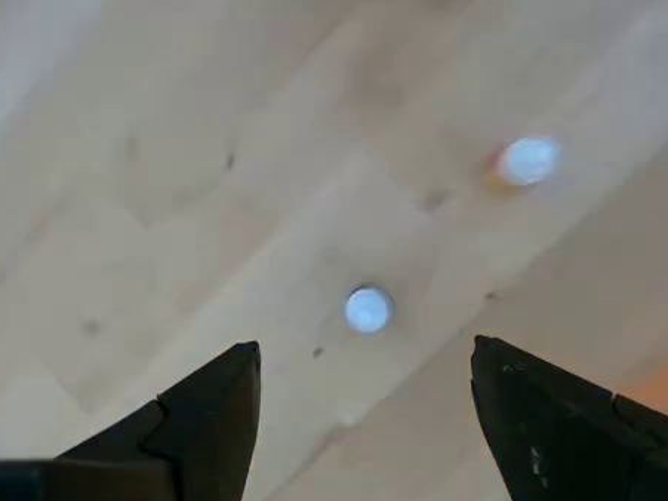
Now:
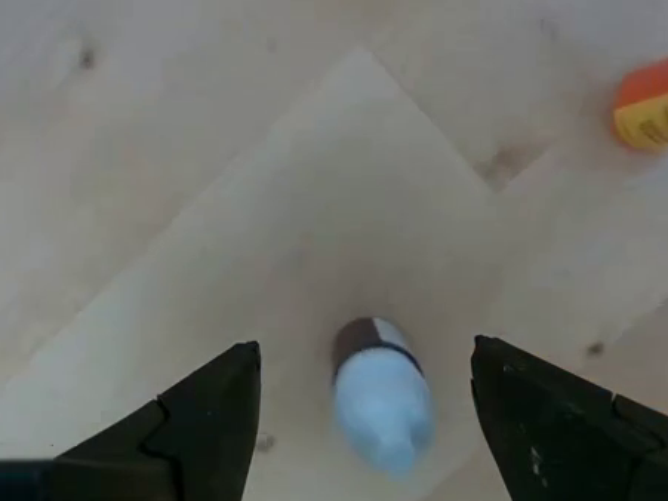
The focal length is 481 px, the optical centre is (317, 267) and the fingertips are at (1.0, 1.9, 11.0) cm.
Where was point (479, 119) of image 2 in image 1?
[418, 180]
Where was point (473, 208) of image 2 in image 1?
[418, 224]
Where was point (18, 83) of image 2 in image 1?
[198, 179]
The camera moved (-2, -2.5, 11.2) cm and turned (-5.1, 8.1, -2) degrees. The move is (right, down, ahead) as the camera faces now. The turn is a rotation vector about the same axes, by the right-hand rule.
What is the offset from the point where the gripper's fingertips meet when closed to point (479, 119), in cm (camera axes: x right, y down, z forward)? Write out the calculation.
Same point in image 1: (418, 180)
Lens distortion: small
Without the rotation = (418, 180) rotated by (5.1, -8.1, 2) degrees = (354, 140)
Parallax in x = 354 - 479 = -125 px
Pixels from centre = 354 - 317 = 37 px
Depth = (focal length · move right - pixels from centre · move ahead) / parallax = (481 · (-2) - 37 · 11.2) / (-125) = (-962 - 414.4) / (-125) = -1376.4 / (-125) = 11.0 cm
Right of the camera = (x - centre x) · depth / focal length = (479 - 317) · 11.0 / 481 = 3.7 cm
Down from the camera = (y - centre y) · depth / focal length = (119 - 267) · 11.0 / 481 = -3.4 cm
From the fingertips = (right, down, depth) - fingertips = (3.7, -3.4, 11.0) - (1.0, 1.9, 11.0) = (2.7, -5.3, 0.0) cm
Would the fingertips close on that exact spot? no
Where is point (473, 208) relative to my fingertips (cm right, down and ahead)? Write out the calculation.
Same point in image 1: (418, 224)
Lens distortion: small
Without the rotation = (418, 224) rotated by (5.1, -8.1, 2) degrees = (351, 184)
Parallax in x = 351 - 473 = -122 px
Pixels from centre = 351 - 317 = 34 px
Depth = (focal length · move right - pixels from centre · move ahead) / parallax = (481 · (-2) - 34 · 11.2) / (-122) = (-962 - 380.8) / (-122) = -1342.8 / (-122) = 11.0 cm
Right of the camera = (x - centre x) · depth / focal length = (473 - 317) · 11.0 / 481 = 3.6 cm
Down from the camera = (y - centre y) · depth / focal length = (208 - 267) · 11.0 / 481 = -1.3 cm
From the fingertips = (right, down, depth) - fingertips = (3.6, -1.3, 11.0) - (1.0, 1.9, 11.0) = (2.6, -3.2, 0.0) cm
Would the fingertips close on that exact spot? no
